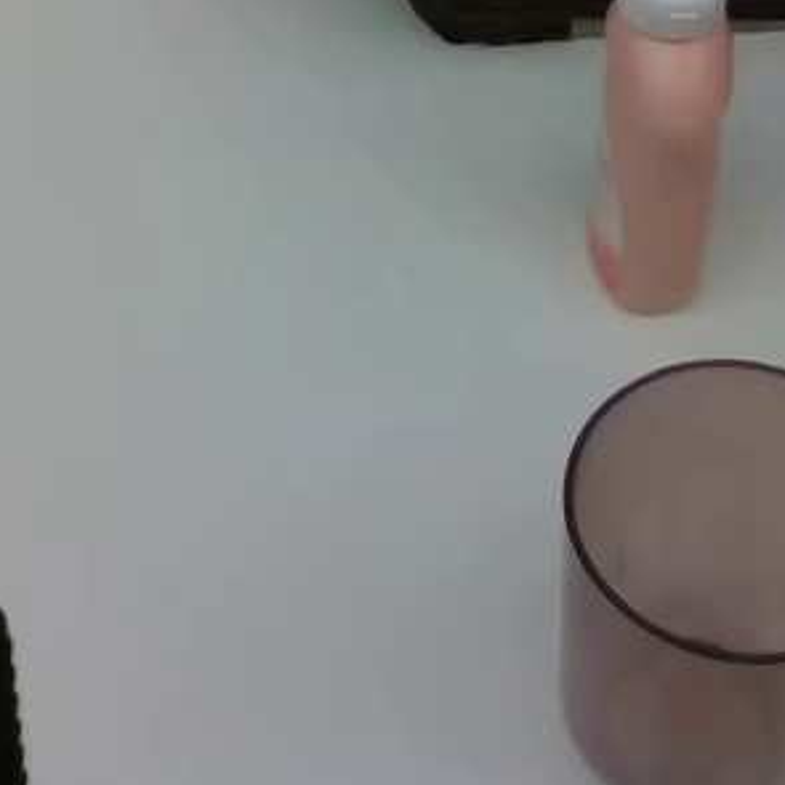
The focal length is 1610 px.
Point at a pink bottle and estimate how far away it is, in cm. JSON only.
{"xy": [666, 25], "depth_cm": 40.5}
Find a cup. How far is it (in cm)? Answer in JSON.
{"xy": [738, 509], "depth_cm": 36.9}
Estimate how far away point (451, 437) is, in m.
0.443
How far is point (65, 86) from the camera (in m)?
0.530
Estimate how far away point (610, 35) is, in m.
0.423
